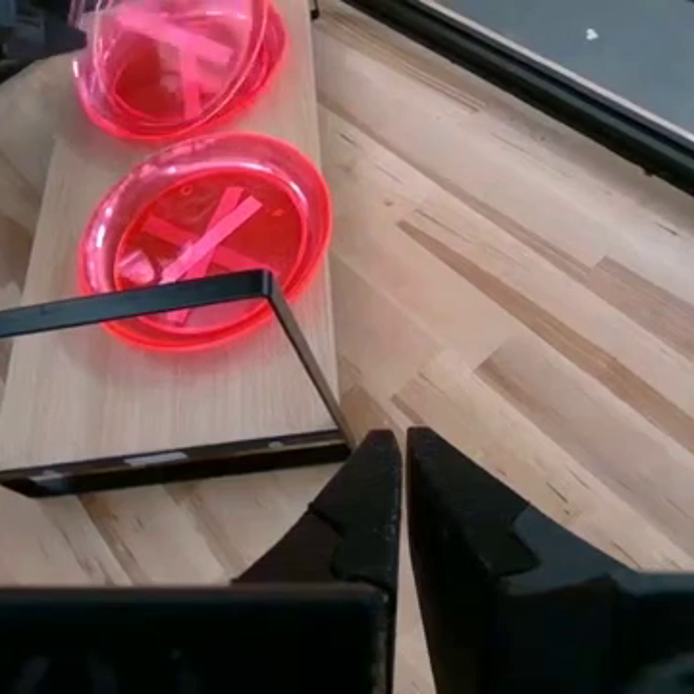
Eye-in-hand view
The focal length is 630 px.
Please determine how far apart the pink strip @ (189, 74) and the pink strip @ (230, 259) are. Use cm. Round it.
18
